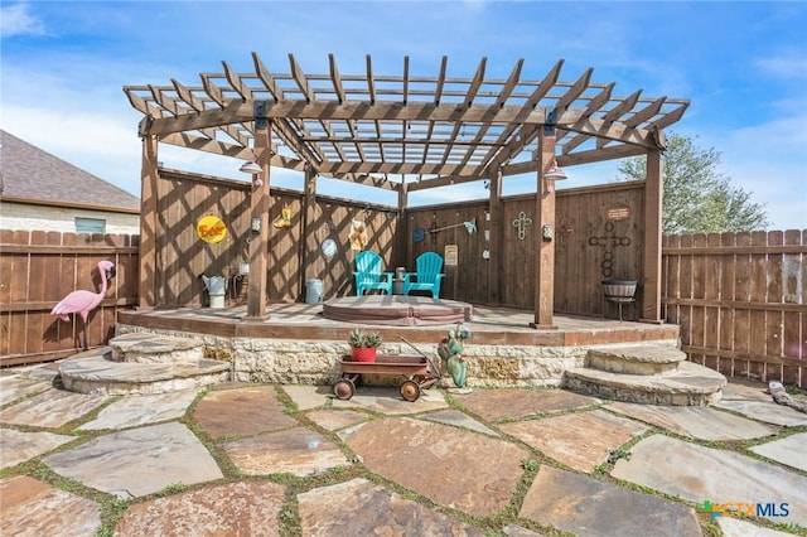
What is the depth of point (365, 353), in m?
3.39
